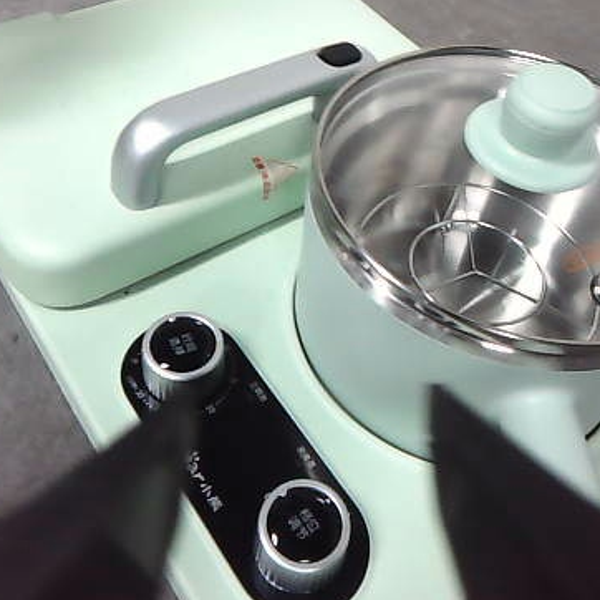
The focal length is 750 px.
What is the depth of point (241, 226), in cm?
35.5
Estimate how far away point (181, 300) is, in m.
0.34
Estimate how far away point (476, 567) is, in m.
0.10
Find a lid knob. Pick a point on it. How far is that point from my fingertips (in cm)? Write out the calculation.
Where the fingertips would meet: pixel (314, 412), depth ≈ 12.3 cm
Lid knob: pixel (529, 136), depth ≈ 25.2 cm
Ahead = object depth - fingertip depth = 25.2 - 12.3 = 12.9 cm
Right of the fingertips ≈ 7.4 cm
Down from the fingertips ≈ -6.2 cm
Total distance = √(ahead² + right² + down²) = √(12.9² + 7.4² + (-6.2)²) = 16.1 cm
